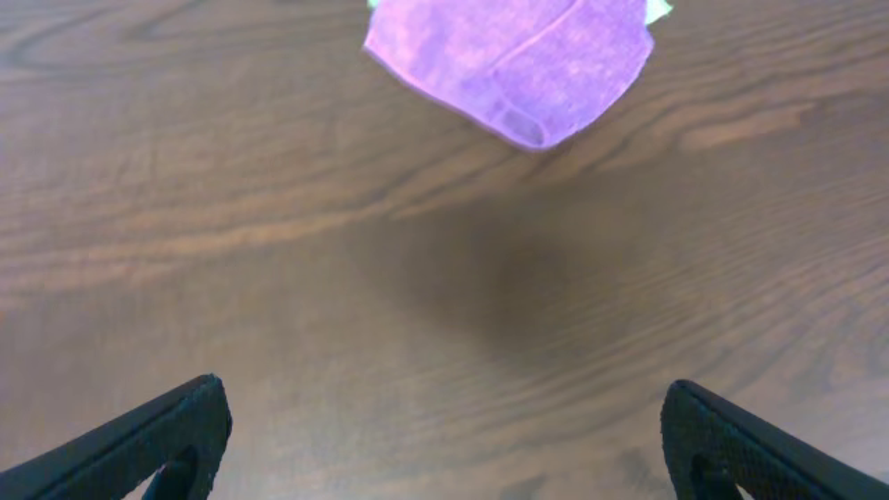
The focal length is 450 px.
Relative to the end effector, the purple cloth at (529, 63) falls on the right.
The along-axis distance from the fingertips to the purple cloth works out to 0.319 m.
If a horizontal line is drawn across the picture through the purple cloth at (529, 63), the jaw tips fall below it.
